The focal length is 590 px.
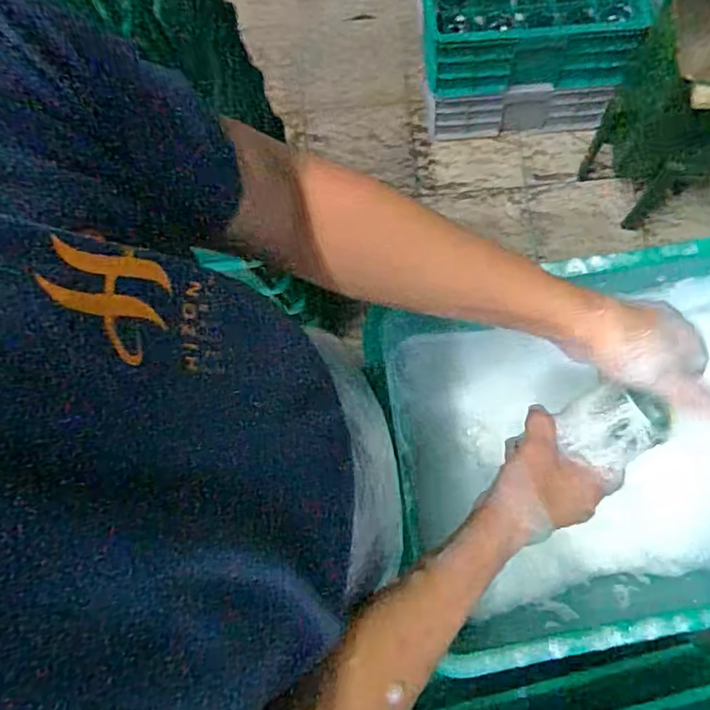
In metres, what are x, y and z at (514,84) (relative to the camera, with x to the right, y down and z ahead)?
(0.393, -0.662, 1.348)

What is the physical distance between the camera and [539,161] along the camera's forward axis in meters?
1.54

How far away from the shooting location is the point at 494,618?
0.62 meters

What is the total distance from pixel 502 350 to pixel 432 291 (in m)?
0.34

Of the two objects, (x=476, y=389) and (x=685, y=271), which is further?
(x=476, y=389)

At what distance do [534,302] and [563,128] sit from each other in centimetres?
132.0

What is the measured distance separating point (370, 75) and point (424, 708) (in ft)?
5.00

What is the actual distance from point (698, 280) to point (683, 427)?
0.19 m

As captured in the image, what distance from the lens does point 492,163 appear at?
5.126 feet

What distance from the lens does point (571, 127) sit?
150.7cm

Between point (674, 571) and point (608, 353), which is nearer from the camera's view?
point (608, 353)

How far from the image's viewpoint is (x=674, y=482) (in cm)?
67.7

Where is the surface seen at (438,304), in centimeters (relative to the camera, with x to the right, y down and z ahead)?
(6.6, -4.0, 44.3)

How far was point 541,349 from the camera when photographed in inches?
28.89

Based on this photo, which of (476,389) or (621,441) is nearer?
(621,441)

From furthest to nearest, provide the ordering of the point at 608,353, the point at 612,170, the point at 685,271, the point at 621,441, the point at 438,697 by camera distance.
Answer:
the point at 612,170 > the point at 438,697 > the point at 685,271 > the point at 621,441 > the point at 608,353

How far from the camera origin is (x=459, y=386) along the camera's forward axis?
73.6cm

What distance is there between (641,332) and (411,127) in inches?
52.79

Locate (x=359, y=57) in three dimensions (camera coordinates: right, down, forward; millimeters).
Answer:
(18, -866, 1657)

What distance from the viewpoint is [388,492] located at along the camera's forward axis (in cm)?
48.6

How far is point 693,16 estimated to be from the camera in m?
1.17

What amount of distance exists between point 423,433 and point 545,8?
1.12m

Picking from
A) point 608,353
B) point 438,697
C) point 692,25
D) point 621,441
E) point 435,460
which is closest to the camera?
point 608,353
